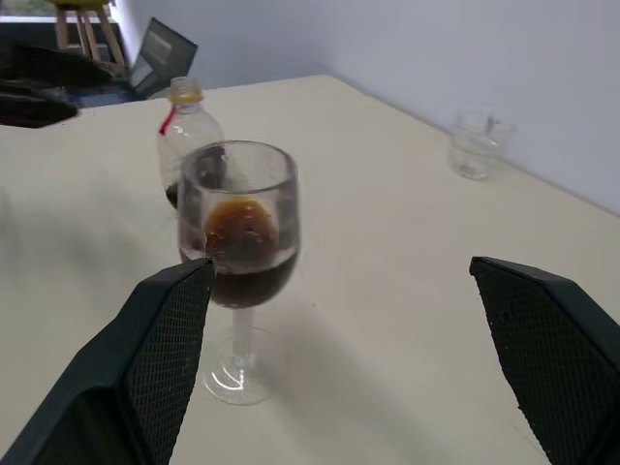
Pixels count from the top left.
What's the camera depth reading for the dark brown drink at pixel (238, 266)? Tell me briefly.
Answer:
About 7.8 inches from the camera.
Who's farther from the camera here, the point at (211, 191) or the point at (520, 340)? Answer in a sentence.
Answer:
That would be the point at (211, 191).
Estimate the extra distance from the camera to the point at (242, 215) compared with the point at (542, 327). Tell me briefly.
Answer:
4.5 inches farther.
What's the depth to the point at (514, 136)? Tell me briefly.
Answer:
23.5 inches or so.
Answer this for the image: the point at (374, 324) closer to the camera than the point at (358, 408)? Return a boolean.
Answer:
False
